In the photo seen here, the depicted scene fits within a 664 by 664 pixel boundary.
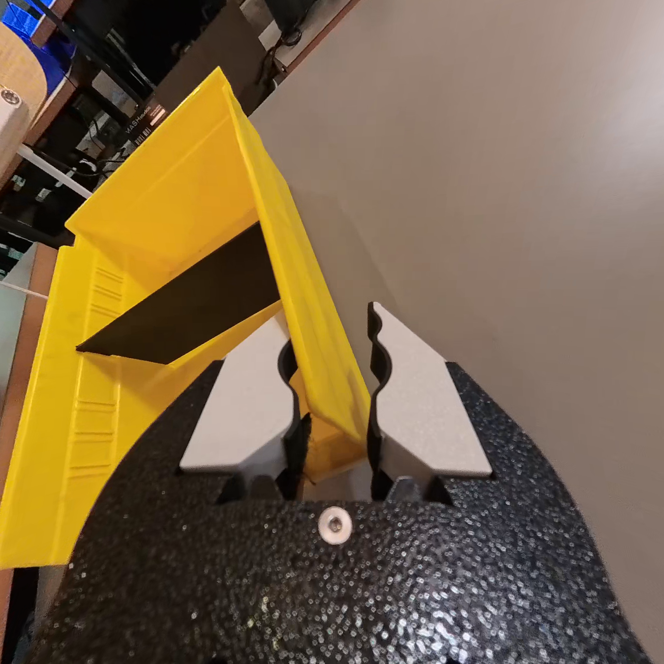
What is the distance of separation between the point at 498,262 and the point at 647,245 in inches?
2.56

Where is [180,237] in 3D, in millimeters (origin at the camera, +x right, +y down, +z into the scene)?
(-167, -104, 306)

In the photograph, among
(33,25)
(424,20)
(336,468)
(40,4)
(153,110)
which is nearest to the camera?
(336,468)

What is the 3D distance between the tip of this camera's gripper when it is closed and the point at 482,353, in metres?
0.09

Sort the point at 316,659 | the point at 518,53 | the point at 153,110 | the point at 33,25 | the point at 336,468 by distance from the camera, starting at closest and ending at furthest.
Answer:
the point at 316,659, the point at 336,468, the point at 518,53, the point at 153,110, the point at 33,25

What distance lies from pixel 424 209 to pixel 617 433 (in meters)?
0.17

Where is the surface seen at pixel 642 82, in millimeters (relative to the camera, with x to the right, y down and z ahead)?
(186, -149, 167)

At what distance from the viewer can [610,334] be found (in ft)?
0.45

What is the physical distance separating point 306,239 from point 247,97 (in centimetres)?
35.0

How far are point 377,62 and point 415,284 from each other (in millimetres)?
267

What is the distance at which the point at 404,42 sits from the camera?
28.1cm

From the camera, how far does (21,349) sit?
39.9 centimetres

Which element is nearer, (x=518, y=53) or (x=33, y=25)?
(x=518, y=53)

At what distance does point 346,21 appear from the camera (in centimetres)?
34.5

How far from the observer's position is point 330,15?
36.8 cm

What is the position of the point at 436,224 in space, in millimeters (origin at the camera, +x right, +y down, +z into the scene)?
(76, -78, 202)

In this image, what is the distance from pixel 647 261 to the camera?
5.52 inches

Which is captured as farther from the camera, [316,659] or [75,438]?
[75,438]

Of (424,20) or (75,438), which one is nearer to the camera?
(75,438)

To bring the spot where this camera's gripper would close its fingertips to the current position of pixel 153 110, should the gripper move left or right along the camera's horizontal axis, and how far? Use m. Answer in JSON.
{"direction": "left", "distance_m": 0.282}

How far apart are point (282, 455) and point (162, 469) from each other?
2.7 centimetres

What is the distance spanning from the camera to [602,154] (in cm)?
16.5

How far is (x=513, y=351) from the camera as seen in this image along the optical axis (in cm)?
15.5

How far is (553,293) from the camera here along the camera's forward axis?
155 mm

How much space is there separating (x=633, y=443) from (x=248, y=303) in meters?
0.24

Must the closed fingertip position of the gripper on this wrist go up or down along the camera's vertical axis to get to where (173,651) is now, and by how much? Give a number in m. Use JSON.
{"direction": "down", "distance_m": 0.058}

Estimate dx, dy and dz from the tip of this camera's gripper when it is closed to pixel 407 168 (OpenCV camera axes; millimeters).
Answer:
(62, -119, 78)
